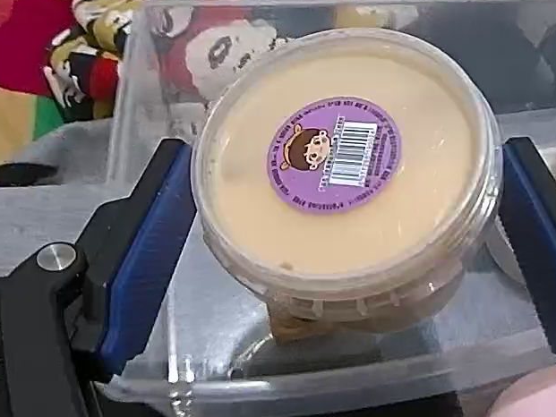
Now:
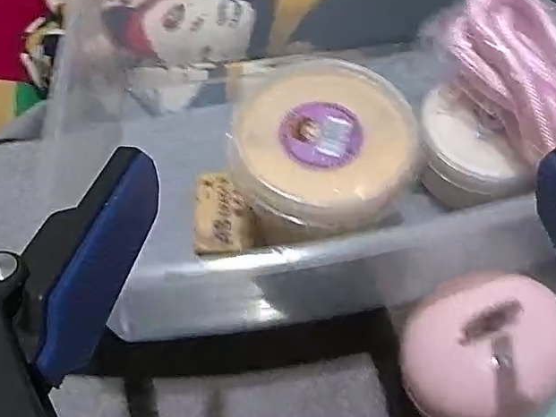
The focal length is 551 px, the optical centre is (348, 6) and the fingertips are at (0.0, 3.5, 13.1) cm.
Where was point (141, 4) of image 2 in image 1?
[183, 33]
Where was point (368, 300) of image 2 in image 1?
[436, 386]
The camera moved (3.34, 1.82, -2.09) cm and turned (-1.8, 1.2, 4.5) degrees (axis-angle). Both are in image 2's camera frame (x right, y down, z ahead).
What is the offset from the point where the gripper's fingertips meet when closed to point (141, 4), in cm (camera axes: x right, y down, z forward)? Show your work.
In image 1: (183, 33)
Lens distortion: too large to triangulate
Depth by eye ≈ 25.8 cm
Right of the camera ≈ -10.2 cm
Down from the camera ≈ -0.1 cm
Offset = (right, down, depth) − fingertips = (-10.2, -0.1, 25.8) − (0.0, 3.5, 13.1) = (-10.2, -3.6, 12.7) cm
Would closing now pinch that exact spot? no
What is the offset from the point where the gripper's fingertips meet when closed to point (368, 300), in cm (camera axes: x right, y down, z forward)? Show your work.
In image 1: (436, 386)
Lens distortion: too large to triangulate
Depth by eye ≈ 18.6 cm
Right of the camera ≈ 0.7 cm
Down from the camera ≈ 11.0 cm
Offset = (right, down, depth) − fingertips = (0.7, 11.0, 18.6) − (0.0, 3.5, 13.1) = (0.7, 7.5, 5.5) cm
Would closing now pinch that exact spot? no
